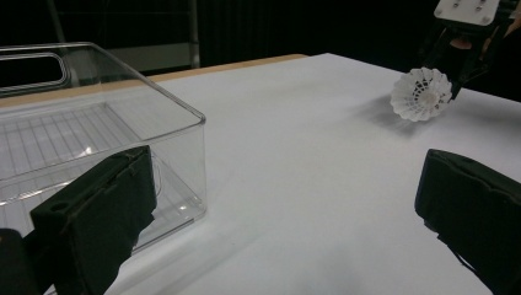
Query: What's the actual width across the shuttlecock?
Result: 7.2 cm.
